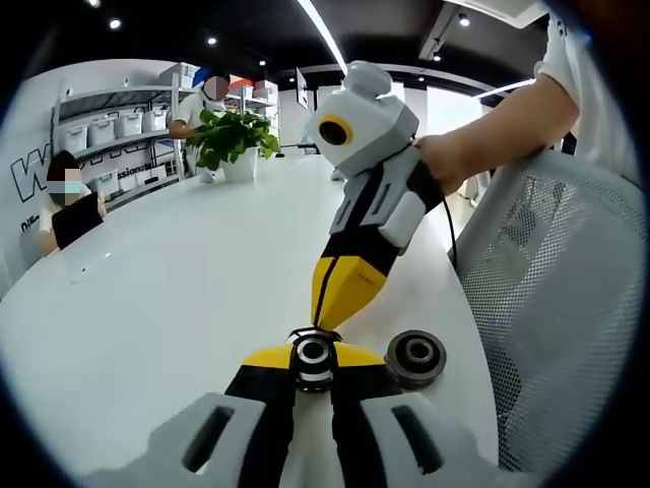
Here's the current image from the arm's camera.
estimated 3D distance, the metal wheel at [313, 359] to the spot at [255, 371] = 1.9in
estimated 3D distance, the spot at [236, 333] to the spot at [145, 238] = 13.6in
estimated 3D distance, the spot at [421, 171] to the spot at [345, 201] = 2.8in
